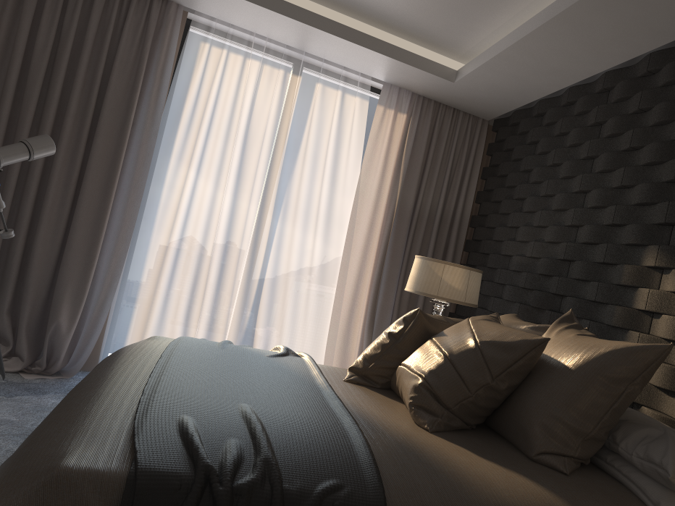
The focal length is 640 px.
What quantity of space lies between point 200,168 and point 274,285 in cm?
97

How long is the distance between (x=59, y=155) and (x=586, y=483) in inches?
141

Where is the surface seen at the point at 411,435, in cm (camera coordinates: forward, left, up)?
(198, -23, -57)

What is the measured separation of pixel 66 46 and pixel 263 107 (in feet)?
4.08

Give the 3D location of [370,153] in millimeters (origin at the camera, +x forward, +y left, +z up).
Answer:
(4864, -255, 762)

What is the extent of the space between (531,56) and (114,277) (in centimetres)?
294

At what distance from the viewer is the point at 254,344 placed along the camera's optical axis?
15.6 ft

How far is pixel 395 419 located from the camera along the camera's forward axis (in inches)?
84.9

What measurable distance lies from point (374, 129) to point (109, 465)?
380 cm

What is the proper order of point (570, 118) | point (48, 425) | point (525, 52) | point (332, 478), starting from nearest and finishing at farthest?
point (332, 478) → point (48, 425) → point (525, 52) → point (570, 118)

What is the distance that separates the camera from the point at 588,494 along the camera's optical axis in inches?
69.5

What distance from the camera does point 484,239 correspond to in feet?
15.3

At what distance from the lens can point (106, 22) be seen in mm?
4253

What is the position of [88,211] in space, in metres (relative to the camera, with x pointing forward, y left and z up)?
(4.19, 1.54, 0.26)

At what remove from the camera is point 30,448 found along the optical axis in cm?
157

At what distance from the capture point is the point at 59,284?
4.10 metres

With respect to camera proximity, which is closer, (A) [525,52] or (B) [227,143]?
(A) [525,52]

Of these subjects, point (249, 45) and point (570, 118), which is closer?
point (570, 118)

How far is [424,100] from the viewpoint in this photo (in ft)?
16.4

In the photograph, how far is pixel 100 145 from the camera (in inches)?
165

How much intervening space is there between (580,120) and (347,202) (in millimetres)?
1859

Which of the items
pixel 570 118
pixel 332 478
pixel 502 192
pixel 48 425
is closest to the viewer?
pixel 332 478
